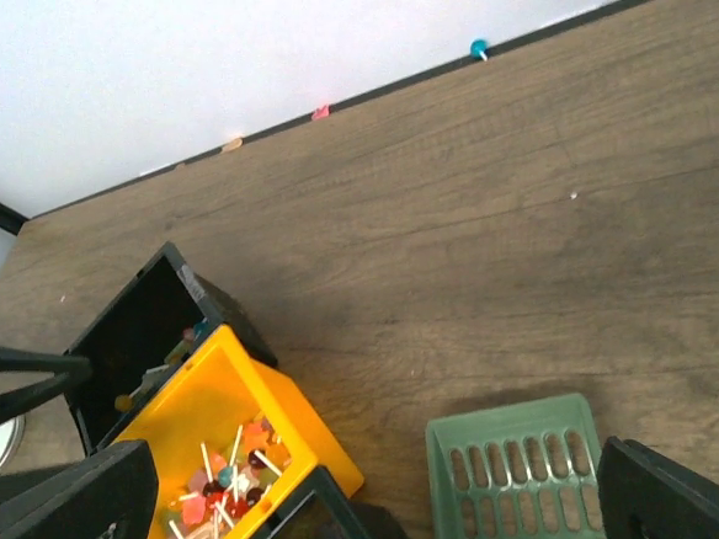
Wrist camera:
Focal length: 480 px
Query: Suppose a fan blew on the end black bin near <166, 300> from the side that faces away from the centre of the picture. Which way would it get pushed, left or right?
Result: Right.
Query: For someone standing behind the camera and looking the same way, is the end black bin near <166, 300> to their right or left?
Result: Left.
Query: To slip past the yellow bin near <220, 388> without contact, should the gripper travel along the right or left part of the frame?
Result: Right.
